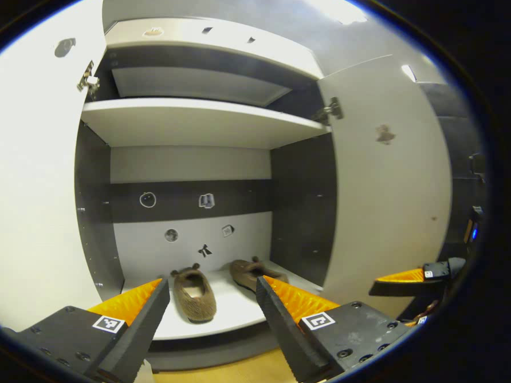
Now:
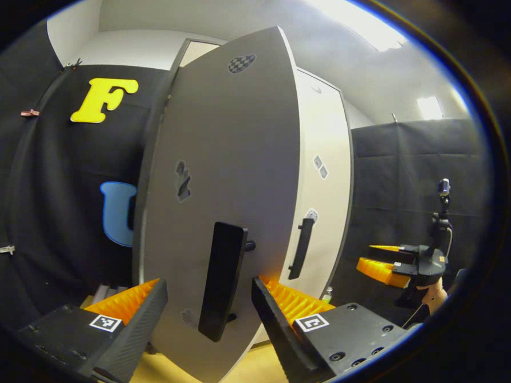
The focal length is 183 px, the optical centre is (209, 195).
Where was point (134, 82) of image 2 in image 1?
hidden
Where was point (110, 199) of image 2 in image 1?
hidden
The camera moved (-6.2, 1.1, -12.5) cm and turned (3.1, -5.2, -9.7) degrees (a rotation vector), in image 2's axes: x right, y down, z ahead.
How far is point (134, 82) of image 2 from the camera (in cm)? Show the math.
Same point in image 1: hidden, so can't triangulate
Depth by eye ≈ 71.2 cm
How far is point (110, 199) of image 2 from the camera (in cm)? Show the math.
Same point in image 1: hidden, so can't triangulate
Depth by eye ≈ 73.4 cm
